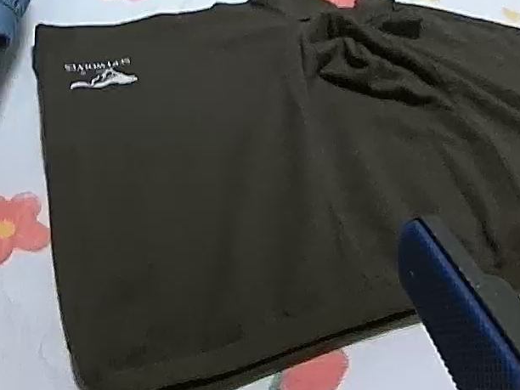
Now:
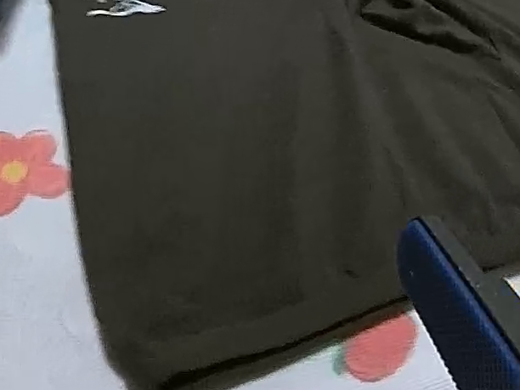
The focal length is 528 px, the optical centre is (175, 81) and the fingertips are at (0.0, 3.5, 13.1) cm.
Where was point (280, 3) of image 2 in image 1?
[244, 70]
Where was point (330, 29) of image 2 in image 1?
[287, 92]
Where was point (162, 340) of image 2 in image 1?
[123, 369]
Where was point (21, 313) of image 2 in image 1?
[9, 347]
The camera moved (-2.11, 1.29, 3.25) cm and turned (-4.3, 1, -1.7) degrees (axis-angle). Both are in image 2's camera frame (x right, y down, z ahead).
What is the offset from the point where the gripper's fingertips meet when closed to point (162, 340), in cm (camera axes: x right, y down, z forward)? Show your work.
Same point in image 1: (123, 369)
Lens distortion: too large to triangulate
Estimated depth ≈ 14.3 cm
Right of the camera ≈ -0.4 cm
Down from the camera ≈ 7.7 cm
From the fingertips = (right, down, depth) − fingertips = (-0.4, 7.7, 14.3) − (0.0, 3.5, 13.1) = (-0.4, 4.2, 1.2) cm
Between the fingers? no
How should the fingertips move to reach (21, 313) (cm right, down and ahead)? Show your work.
Same point in image 1: (9, 347)
Lens distortion: too large to triangulate
Estimated depth ≈ 14.8 cm
Right of the camera ≈ -4.8 cm
Down from the camera ≈ 7.2 cm
From the fingertips = (right, down, depth) − fingertips = (-4.8, 7.2, 14.8) − (0.0, 3.5, 13.1) = (-4.8, 3.7, 1.7) cm
Between the fingers? no
